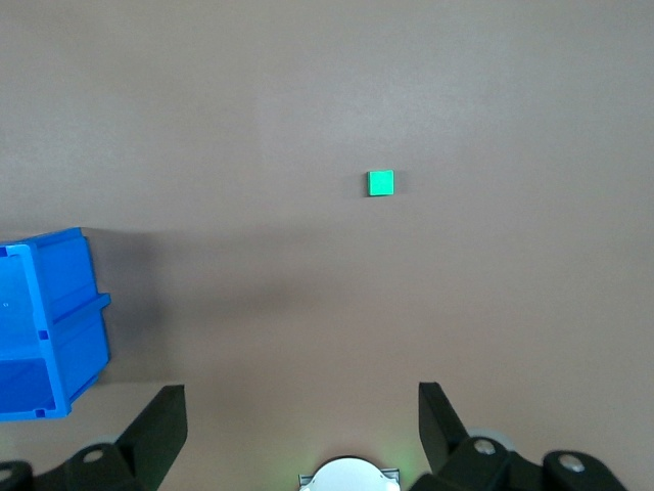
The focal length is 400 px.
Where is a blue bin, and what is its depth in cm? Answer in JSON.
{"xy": [53, 338], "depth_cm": 52.7}
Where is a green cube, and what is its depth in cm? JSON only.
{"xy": [380, 179], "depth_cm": 59.5}
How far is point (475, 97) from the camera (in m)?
0.60
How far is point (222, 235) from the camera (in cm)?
64.6
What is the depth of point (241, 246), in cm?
64.9
